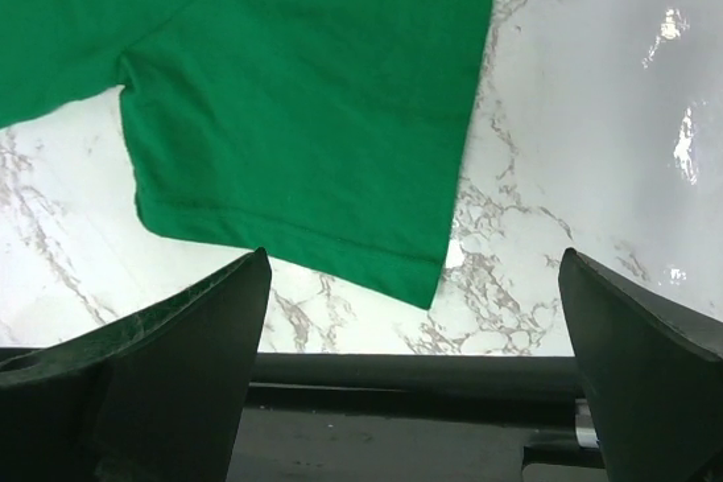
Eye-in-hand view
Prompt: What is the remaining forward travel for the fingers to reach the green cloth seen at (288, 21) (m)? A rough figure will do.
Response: 0.11 m.

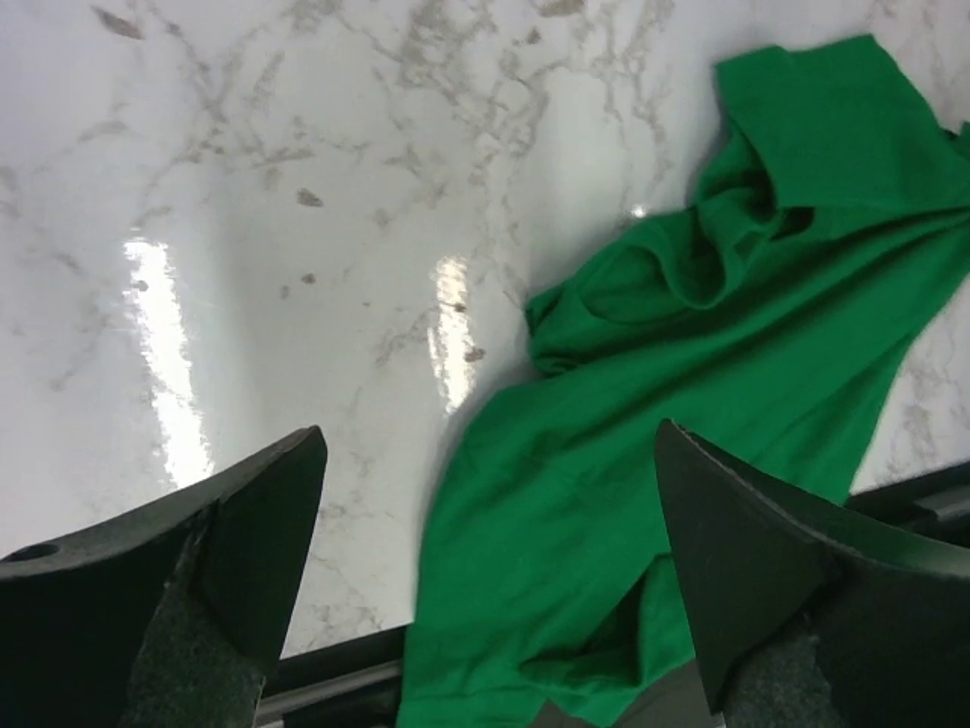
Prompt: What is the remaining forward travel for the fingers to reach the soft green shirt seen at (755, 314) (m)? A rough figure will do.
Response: 0.14 m.

